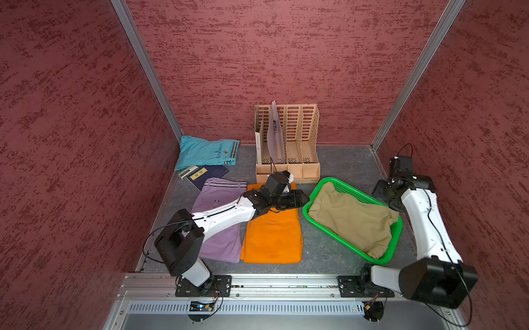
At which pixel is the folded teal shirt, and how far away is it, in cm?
(194, 151), 115.5 cm
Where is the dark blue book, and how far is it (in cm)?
(198, 179), 105.3 cm
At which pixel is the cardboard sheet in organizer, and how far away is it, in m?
(258, 135), 0.864 m
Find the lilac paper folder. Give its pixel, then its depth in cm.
(276, 146), 120.1 cm
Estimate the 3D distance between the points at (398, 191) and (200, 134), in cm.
105.1
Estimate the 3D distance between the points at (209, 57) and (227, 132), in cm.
43.8
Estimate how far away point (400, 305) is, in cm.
73.6
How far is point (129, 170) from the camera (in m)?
0.79
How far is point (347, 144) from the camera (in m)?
1.26
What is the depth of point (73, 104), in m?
0.56
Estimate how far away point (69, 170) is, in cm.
55.4
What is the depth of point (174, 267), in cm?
43.1
